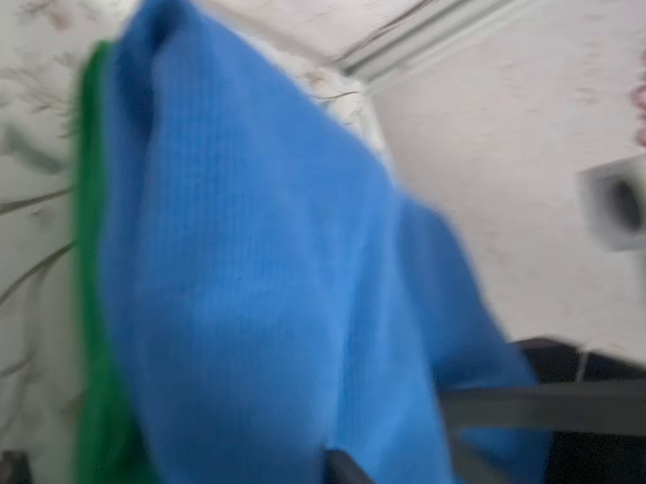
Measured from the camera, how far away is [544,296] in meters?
0.492

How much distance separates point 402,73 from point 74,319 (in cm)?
46.8

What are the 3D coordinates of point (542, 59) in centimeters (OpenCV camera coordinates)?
(18.6, -15.6, 46.9)

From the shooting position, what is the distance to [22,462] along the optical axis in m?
0.075

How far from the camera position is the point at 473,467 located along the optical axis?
160 mm

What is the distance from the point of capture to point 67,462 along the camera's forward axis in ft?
0.319

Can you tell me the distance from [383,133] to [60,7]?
0.422 meters

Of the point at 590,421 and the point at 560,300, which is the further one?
the point at 560,300

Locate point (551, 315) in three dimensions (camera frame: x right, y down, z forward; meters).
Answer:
(0.199, 0.064, 0.492)

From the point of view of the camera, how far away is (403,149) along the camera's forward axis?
52.1 centimetres

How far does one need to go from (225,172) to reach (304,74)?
0.248 metres

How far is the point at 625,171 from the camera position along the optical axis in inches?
7.97

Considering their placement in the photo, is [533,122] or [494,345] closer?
[494,345]

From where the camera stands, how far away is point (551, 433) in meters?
0.179

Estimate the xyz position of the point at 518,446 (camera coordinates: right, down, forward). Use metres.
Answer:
(0.061, 0.064, 0.174)

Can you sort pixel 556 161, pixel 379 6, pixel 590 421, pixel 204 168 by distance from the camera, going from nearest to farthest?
pixel 204 168 < pixel 590 421 < pixel 379 6 < pixel 556 161

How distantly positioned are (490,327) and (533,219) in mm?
321

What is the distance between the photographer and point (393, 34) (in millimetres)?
480

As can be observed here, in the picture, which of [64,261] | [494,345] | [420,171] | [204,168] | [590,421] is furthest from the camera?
[420,171]

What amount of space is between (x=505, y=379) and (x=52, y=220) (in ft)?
0.564

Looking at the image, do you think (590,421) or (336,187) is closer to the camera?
(336,187)

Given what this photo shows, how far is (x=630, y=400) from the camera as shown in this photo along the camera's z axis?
15.6cm

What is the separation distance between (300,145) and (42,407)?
9.5 centimetres
